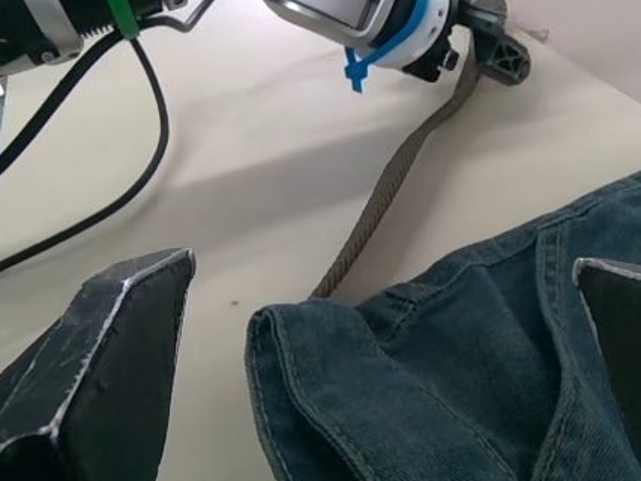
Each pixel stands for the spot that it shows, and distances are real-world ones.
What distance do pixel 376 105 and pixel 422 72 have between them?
44mm

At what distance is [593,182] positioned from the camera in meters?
0.298

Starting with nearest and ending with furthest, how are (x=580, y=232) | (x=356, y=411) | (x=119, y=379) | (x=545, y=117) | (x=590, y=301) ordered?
(x=119, y=379) → (x=590, y=301) → (x=356, y=411) → (x=580, y=232) → (x=545, y=117)

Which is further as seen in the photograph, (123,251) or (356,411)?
(123,251)

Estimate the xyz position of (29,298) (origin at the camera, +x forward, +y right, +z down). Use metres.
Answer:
(0.286, -0.137, 0.027)

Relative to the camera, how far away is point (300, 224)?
300 mm

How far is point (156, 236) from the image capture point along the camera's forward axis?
0.306 meters

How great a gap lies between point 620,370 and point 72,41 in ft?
0.762

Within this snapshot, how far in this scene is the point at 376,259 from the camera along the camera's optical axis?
0.898 ft

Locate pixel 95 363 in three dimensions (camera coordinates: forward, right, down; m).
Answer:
(0.067, -0.025, 0.013)

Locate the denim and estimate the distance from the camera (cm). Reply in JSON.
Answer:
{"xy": [545, 338], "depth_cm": 21.9}

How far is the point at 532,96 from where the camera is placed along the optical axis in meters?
0.366

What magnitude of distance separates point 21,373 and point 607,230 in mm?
254

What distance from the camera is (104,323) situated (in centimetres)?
7.1

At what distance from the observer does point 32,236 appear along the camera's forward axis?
0.319m

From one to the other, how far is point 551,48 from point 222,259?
0.952 ft

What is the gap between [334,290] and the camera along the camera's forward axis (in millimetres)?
257

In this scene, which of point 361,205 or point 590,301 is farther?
point 361,205
